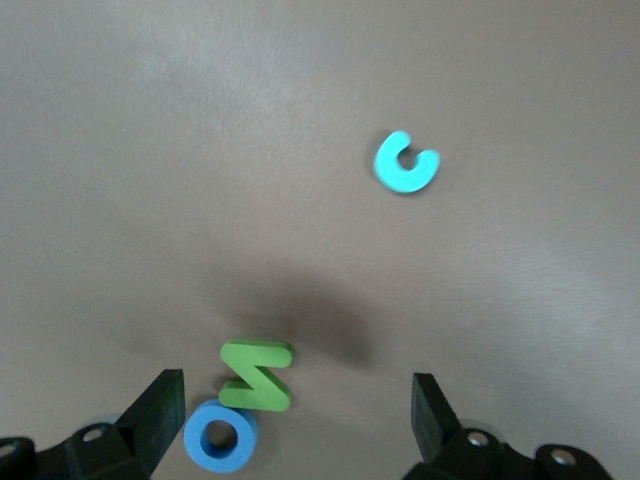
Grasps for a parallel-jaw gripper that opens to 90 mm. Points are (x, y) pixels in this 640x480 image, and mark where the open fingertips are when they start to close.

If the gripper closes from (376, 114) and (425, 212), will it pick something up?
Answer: Yes

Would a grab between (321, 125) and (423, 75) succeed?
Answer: No

